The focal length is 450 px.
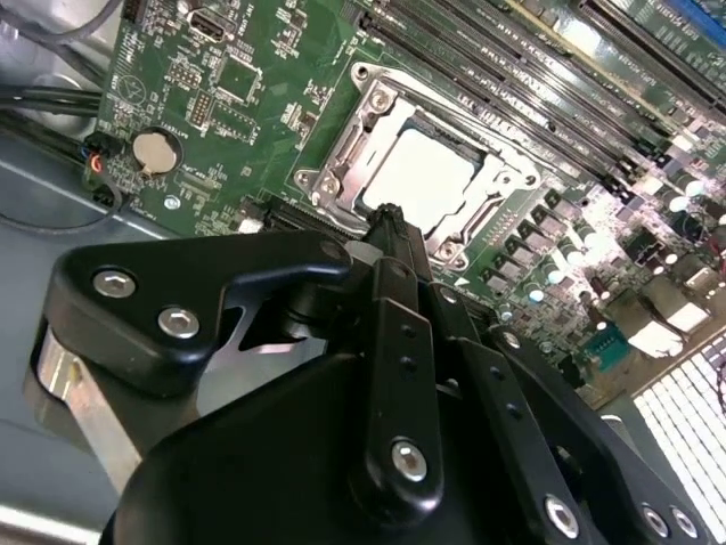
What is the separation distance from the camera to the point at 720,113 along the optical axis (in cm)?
19.0

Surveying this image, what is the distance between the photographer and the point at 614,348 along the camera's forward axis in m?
0.266

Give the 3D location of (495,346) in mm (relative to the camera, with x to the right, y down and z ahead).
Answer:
(34, 19, 117)

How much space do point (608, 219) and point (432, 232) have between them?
91 millimetres

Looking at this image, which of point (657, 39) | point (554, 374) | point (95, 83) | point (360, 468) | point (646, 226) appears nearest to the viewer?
point (360, 468)

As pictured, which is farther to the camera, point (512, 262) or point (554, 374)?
point (512, 262)

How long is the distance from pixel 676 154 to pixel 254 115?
18.6 cm

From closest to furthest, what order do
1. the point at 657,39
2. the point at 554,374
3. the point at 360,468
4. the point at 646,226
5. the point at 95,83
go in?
the point at 360,468, the point at 554,374, the point at 657,39, the point at 95,83, the point at 646,226

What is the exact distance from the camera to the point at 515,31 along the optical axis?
181 mm

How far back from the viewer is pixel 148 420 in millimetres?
70

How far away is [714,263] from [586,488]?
0.636 ft

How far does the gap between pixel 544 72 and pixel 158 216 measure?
198 millimetres

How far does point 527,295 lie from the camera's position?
25.8 cm

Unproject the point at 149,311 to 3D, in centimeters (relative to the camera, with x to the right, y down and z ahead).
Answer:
(-3.5, 0.6, 7.4)

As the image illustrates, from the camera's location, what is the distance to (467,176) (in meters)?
0.211

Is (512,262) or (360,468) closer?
(360,468)

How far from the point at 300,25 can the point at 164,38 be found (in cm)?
5.8

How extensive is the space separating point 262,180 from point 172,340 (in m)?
0.163

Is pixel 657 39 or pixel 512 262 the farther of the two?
pixel 512 262

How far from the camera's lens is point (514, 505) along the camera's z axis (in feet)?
0.220

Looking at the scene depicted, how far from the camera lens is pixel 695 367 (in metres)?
0.227

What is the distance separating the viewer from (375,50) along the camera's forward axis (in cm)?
18.9

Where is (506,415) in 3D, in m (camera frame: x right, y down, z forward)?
(0.026, 0.026, 0.083)
